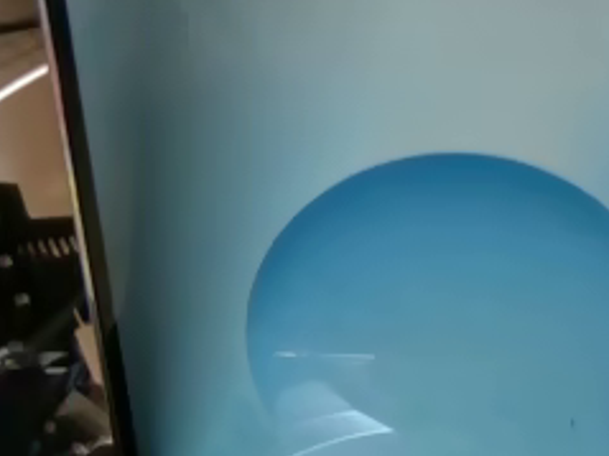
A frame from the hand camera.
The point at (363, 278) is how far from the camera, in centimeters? about 7.7 centimeters
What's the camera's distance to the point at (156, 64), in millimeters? about 72 millimeters
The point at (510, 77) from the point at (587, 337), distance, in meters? about 0.026 meters
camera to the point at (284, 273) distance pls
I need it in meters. about 0.078 meters
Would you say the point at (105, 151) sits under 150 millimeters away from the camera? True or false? true
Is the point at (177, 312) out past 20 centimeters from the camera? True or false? false
